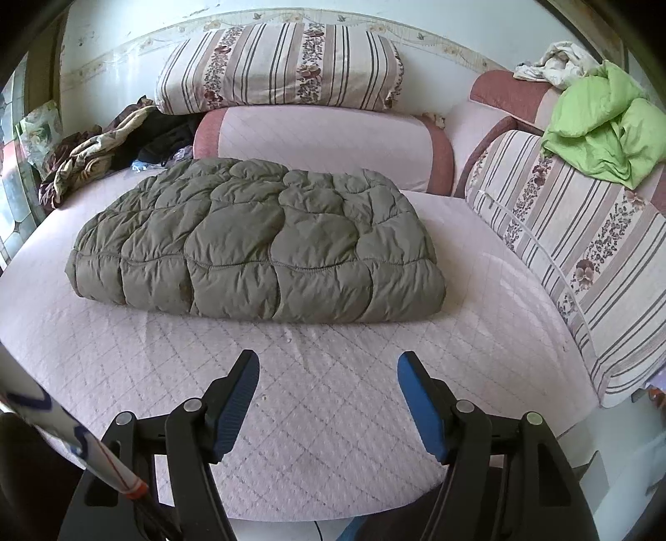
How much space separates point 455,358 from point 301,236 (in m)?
0.251

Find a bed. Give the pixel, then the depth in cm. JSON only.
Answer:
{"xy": [333, 416], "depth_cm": 23.9}

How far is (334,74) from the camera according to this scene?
536mm

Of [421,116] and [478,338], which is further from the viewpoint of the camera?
[421,116]

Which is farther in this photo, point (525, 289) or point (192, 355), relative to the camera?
point (525, 289)

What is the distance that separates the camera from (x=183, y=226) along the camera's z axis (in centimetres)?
26.5

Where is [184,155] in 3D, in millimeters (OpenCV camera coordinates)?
(-468, -430, 652)

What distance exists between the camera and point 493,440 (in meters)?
0.061

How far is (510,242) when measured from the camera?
552 millimetres

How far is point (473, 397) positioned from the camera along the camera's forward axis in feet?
0.856

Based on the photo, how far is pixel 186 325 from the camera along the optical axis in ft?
0.961

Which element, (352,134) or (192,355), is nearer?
(192,355)

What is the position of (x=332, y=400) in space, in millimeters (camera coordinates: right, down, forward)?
(4, 119, 252)

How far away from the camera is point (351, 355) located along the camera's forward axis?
0.298 m

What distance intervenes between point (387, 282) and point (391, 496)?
0.234 meters

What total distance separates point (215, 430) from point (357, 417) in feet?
0.679

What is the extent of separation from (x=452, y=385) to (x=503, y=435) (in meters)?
0.241

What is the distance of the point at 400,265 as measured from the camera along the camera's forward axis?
290 millimetres
